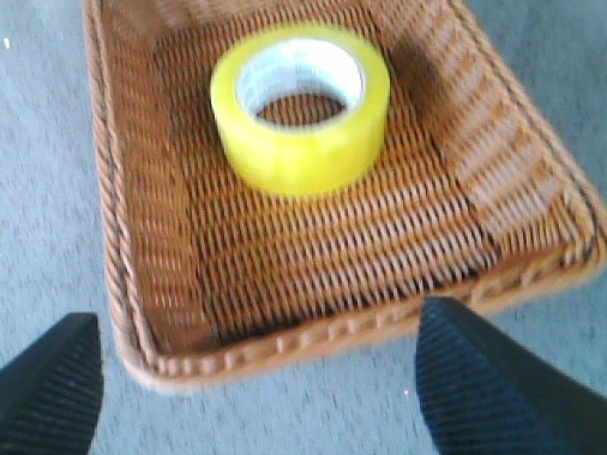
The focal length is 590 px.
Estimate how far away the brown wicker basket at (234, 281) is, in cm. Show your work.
Real span ≈ 24.1 cm
Edge pixels: (101, 186), (516, 81)
Apparent span = √((516 - 101)² + (186 - 81)²) = 428 px
Distance from the camera = focal length × real span / apparent span = 590 × 24.1 / 428 = 33.2 cm
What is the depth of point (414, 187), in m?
0.366
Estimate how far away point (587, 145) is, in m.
0.382
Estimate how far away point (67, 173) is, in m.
0.420
